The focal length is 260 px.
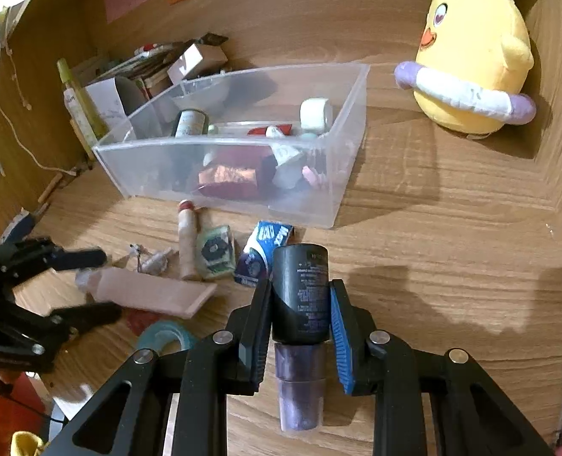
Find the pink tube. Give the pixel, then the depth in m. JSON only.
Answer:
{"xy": [154, 287], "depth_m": 0.153}

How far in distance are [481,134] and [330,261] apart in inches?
8.80

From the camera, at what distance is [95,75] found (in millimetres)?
376

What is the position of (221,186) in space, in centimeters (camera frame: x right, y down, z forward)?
(-4.5, -3.1, 19.3)

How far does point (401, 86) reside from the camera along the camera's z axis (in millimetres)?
241

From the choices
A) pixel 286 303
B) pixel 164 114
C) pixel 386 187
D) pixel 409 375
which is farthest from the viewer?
pixel 164 114

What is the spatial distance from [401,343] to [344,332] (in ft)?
0.065

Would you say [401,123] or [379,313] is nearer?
[379,313]

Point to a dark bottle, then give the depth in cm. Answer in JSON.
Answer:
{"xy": [300, 289], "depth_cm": 10.7}

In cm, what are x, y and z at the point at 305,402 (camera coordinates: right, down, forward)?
(0.9, 7.4, 9.3)

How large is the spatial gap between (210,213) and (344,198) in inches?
4.49

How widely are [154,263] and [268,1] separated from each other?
380 mm

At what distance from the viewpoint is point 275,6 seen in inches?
11.17

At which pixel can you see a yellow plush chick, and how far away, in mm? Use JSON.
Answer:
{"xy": [472, 64], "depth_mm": 146}

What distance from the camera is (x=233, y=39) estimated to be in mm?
343

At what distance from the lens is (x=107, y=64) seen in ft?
1.312

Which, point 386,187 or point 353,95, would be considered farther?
point 386,187

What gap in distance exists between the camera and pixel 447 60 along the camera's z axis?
0.162 metres

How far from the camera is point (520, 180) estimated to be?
16.8 centimetres

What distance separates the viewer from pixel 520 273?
11.9 cm

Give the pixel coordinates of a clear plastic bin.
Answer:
(344, 179)
